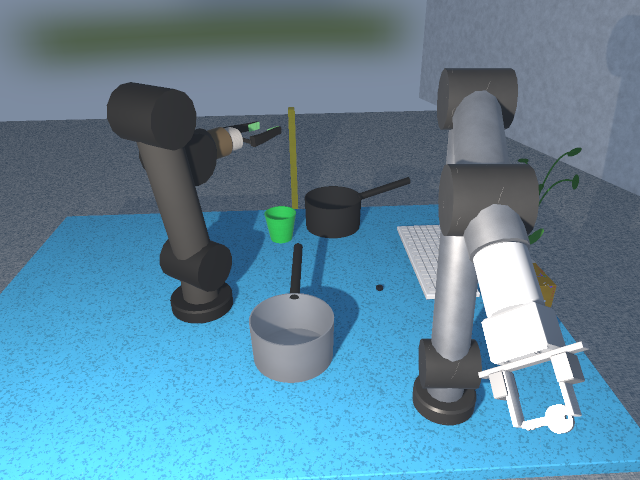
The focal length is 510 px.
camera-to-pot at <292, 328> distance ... 112.8 cm
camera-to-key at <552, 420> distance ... 46.9 cm
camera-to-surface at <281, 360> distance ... 96.2 cm
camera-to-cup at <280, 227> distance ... 143.7 cm
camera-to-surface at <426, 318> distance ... 116.0 cm
